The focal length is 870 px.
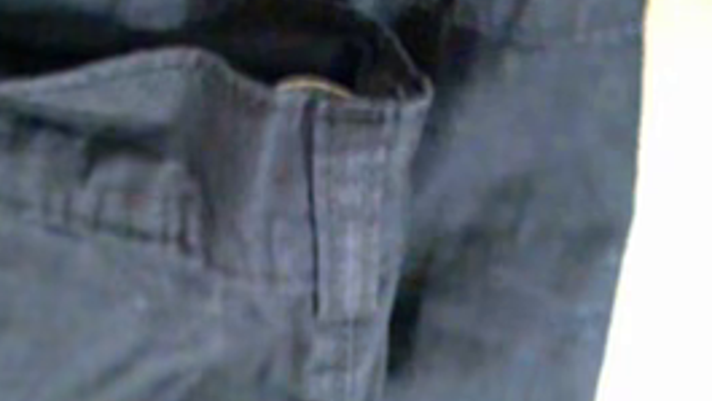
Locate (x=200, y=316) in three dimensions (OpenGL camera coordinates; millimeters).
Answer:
(-34, -25, -187)

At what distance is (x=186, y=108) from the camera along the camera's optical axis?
0.565 ft

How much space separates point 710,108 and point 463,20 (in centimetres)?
6.4

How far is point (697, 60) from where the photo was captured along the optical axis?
0.622 feet

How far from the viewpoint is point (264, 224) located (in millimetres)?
176

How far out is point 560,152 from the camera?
179mm

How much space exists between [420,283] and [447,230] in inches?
0.51

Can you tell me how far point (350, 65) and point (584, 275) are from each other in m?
0.067

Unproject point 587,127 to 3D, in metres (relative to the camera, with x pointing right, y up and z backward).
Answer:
(0.045, 0.014, -0.178)

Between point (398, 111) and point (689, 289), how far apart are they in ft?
0.318

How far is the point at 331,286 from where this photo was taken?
0.593ft

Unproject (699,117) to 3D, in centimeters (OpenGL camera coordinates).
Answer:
(7.4, 1.8, -19.6)

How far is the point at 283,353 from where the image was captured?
0.620 ft

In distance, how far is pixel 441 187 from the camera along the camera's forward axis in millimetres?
179

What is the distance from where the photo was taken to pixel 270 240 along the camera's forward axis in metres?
0.178

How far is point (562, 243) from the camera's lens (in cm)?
18.5
